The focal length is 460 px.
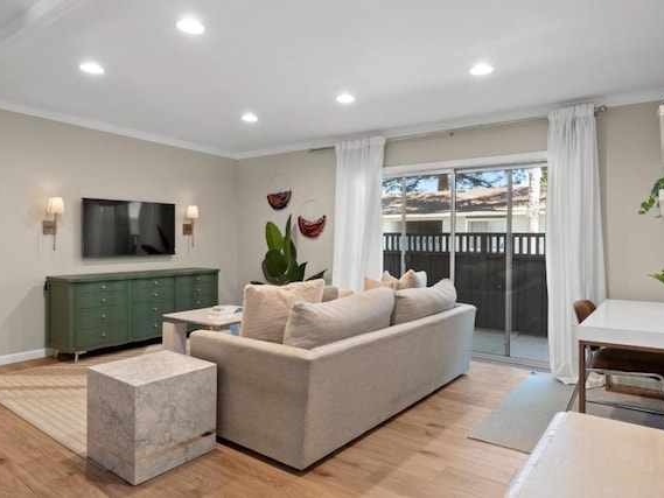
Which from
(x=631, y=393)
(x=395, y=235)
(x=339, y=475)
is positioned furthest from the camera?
(x=395, y=235)

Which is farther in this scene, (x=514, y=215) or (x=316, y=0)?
(x=514, y=215)

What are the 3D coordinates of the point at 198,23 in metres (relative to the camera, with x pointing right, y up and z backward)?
(-0.79, 1.34, -2.77)

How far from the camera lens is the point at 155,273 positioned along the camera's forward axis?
525 centimetres

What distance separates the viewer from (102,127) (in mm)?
5135

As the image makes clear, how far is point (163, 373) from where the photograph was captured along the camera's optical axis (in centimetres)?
245

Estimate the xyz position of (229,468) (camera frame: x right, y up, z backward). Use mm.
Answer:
(-544, -1165, -2462)

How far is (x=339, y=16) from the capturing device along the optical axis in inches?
105

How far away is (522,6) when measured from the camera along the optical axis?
2507 mm

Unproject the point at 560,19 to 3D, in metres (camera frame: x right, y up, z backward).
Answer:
(1.32, 1.33, -2.64)

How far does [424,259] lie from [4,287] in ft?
13.9

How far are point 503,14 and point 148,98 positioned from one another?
309 centimetres

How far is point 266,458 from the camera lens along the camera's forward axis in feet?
8.42

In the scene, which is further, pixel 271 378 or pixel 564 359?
pixel 564 359

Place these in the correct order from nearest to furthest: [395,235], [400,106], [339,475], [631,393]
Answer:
[339,475]
[631,393]
[400,106]
[395,235]

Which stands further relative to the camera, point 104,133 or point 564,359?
point 104,133

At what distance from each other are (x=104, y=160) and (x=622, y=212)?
17.2 feet

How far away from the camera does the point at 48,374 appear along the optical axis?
4134mm

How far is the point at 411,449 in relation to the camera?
8.81 feet

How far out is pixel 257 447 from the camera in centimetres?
257

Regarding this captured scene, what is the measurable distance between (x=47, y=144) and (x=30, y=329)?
73.4 inches

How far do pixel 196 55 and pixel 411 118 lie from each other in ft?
7.80

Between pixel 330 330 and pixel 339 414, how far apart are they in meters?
0.46
